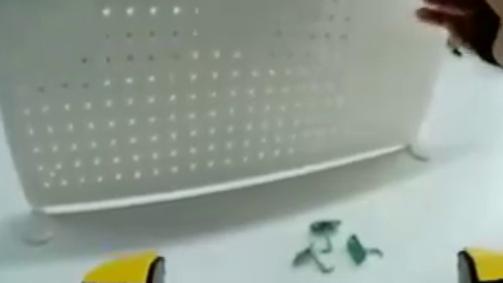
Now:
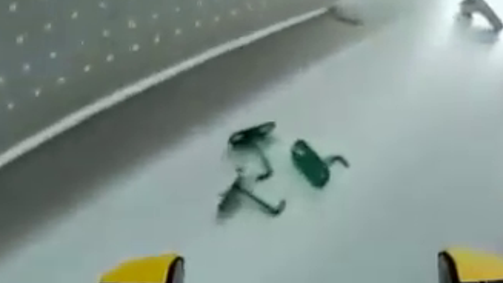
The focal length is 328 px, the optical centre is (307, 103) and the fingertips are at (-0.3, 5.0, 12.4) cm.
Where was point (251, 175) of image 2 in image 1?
[318, 248]
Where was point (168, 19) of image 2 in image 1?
[275, 129]
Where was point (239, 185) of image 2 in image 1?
[309, 251]
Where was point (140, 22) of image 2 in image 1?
[255, 127]
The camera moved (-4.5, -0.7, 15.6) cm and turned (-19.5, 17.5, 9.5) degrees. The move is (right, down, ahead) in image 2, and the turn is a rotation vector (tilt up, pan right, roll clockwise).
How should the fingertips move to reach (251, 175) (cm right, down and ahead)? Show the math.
Match in image 1: (318, 248)
Lens distortion: too large to triangulate
Estimated depth ≈ 25.4 cm
Right of the camera = (x - centre x) * depth / focal length = (251 - 307) * 25.4 / 328 = -4.3 cm
Down from the camera = (y - centre y) * depth / focal length = (175 - 103) * 25.4 / 328 = 5.6 cm
Offset = (right, down, depth) - fingertips = (-4.3, 5.6, 25.4) - (-0.3, 5.0, 12.4) = (-4.0, 0.6, 13.0) cm
Between the fingers? no
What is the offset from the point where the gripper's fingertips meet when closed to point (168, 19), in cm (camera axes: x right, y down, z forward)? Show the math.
Match in image 1: (275, 129)
Lens distortion: too large to triangulate
Estimated depth ≈ 28.8 cm
Right of the camera ≈ -13.4 cm
Down from the camera ≈ -8.1 cm
Offset = (right, down, depth) - fingertips = (-13.4, -8.1, 28.8) - (-0.3, 5.0, 12.4) = (-13.1, -13.1, 16.4) cm
Between the fingers? no
